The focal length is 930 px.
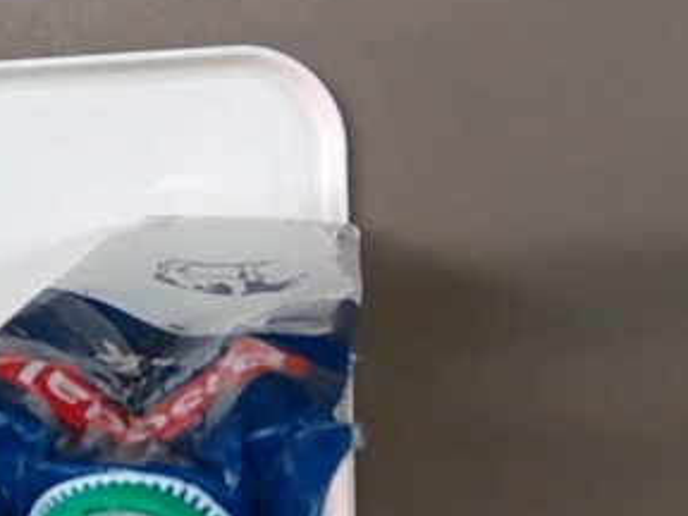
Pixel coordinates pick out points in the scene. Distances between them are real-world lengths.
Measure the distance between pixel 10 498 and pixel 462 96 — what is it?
244 millimetres

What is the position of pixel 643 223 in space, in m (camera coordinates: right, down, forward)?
(0.100, -0.011, 0.329)

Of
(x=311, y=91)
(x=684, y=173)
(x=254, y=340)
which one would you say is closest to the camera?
(x=254, y=340)

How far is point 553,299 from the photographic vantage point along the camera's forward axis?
0.332 metres

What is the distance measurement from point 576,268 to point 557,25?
0.269ft

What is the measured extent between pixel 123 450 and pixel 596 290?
0.829 feet

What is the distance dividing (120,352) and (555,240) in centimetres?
22.0

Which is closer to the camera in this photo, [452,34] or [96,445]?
[96,445]

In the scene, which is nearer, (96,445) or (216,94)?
(96,445)

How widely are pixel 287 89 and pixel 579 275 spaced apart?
11.9 centimetres

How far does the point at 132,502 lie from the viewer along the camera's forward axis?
0.100 m

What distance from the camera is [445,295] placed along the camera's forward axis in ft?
1.080

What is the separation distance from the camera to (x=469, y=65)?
1.045 ft

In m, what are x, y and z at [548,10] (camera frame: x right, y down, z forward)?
(0.066, -0.081, 0.317)

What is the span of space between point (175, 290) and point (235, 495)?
0.294 feet

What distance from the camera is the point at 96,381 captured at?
0.389 feet

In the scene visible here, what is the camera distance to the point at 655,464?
1.123 ft

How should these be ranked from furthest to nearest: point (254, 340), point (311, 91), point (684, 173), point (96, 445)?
point (684, 173) > point (311, 91) > point (254, 340) > point (96, 445)

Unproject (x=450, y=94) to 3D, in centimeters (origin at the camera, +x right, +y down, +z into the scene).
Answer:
(3.5, -5.5, 31.9)

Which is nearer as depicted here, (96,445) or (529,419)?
(96,445)

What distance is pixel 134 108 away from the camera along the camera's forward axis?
30.8 cm

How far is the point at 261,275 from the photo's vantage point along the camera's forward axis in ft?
0.720

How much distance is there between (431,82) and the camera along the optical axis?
0.318m
